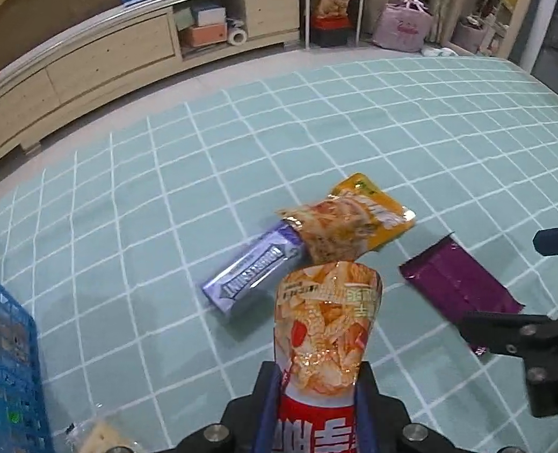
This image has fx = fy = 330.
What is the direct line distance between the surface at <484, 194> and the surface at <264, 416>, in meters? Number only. 0.259
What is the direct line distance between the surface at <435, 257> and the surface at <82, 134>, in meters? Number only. 1.390
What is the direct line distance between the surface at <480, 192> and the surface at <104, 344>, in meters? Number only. 0.311
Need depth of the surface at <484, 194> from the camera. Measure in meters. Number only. 0.245
